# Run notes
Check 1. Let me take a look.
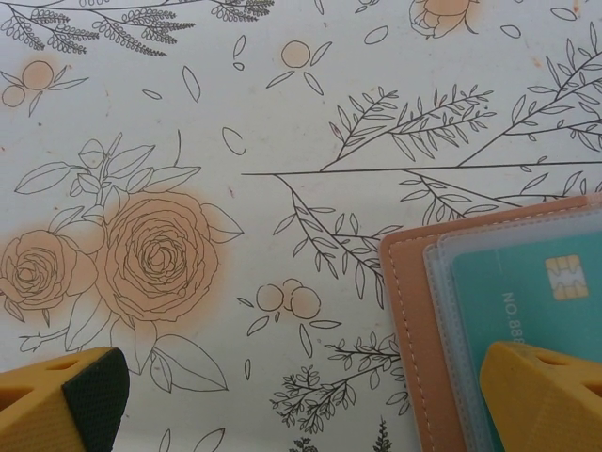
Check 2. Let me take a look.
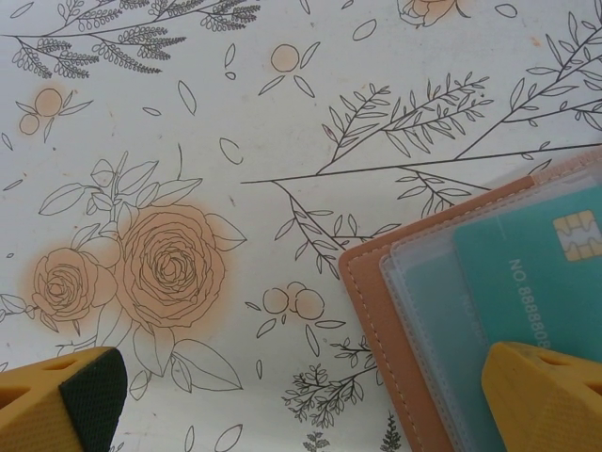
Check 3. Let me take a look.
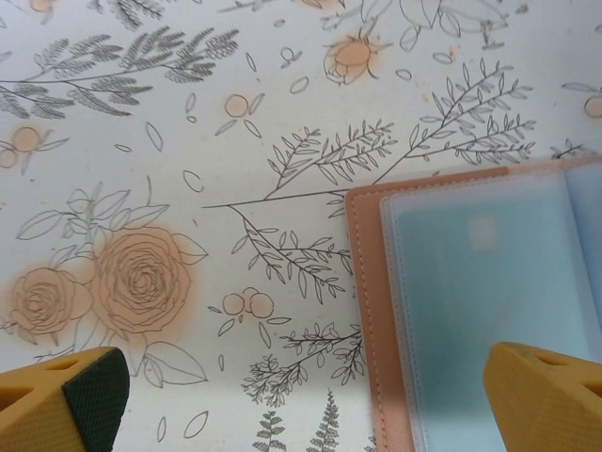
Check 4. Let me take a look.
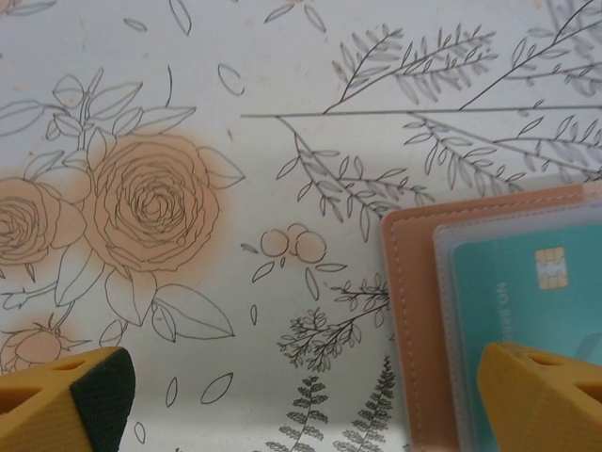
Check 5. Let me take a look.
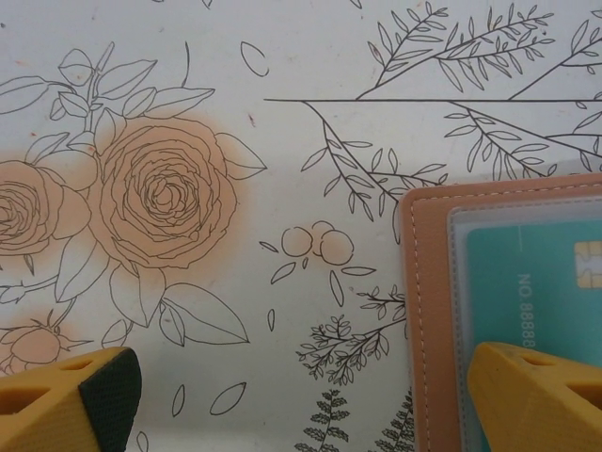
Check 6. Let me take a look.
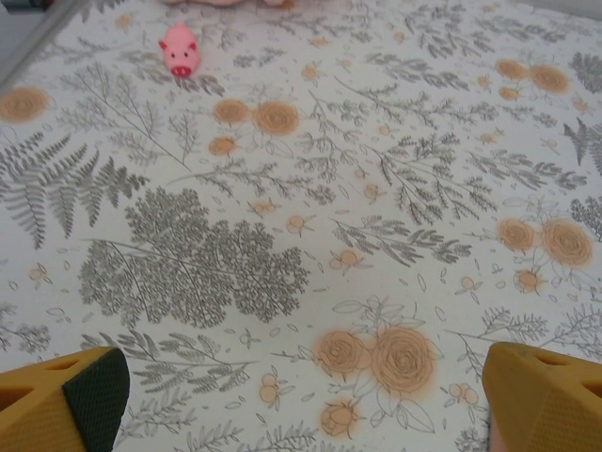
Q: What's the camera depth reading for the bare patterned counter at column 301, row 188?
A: 12 inches
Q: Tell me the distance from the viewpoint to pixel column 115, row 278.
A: 10 inches
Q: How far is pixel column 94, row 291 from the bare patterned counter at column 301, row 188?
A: 7 inches
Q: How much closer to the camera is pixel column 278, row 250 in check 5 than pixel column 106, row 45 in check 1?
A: 1 inch
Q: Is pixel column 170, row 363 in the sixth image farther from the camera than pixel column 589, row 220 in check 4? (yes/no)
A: yes
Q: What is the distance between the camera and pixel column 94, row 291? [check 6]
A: 10 inches
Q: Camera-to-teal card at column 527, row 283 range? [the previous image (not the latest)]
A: 4 inches
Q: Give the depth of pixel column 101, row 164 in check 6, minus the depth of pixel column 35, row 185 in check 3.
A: 6 inches
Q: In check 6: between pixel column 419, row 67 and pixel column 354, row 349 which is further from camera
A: pixel column 419, row 67
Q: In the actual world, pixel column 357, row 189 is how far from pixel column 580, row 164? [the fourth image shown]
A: 3 inches
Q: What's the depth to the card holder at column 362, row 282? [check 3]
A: 5 inches
